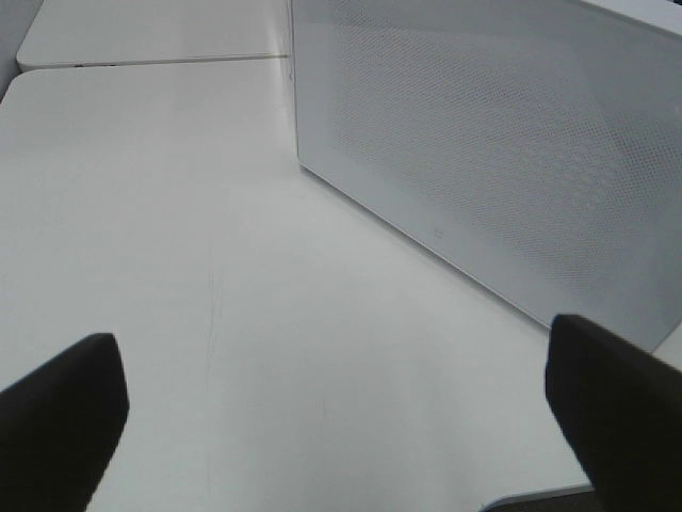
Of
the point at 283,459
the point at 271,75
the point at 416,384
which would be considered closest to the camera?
the point at 283,459

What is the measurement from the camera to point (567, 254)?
1.157 ft

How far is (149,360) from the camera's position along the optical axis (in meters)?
0.40

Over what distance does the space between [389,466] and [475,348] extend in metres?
0.12

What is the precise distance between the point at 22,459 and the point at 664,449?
10.1 centimetres

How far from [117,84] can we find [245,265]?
343 millimetres

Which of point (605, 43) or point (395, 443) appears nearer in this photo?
point (605, 43)

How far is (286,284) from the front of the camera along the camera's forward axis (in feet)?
1.49

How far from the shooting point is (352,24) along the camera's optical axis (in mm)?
393

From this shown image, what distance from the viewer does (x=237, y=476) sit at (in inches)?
13.67

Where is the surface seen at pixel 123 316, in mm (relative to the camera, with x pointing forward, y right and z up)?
(429, -175, -68)

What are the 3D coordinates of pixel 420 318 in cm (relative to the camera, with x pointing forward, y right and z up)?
(43.2, 6.7, -7.0)

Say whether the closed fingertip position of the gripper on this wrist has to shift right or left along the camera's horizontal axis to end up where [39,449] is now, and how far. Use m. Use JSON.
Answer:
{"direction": "left", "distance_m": 0.050}

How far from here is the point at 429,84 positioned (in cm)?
36.4

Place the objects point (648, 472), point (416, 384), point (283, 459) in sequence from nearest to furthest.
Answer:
point (648, 472), point (283, 459), point (416, 384)

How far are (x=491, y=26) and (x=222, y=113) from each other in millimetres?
388

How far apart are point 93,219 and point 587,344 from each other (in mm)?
489

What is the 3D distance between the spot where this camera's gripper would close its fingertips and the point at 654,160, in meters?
0.23

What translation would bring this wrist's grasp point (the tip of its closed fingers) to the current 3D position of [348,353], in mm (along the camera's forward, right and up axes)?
(289, 8, -62)

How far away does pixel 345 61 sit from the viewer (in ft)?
1.37

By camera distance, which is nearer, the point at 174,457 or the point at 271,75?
the point at 174,457

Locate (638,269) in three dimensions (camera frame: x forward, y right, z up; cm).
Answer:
(31.7, 17.9, -2.2)

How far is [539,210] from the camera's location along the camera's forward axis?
1.150 ft

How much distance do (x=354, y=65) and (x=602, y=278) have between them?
236 mm

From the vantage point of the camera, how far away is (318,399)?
0.38 meters

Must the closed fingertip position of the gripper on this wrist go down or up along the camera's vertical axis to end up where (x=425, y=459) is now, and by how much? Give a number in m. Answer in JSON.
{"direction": "down", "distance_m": 0.121}

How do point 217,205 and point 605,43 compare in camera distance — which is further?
point 217,205
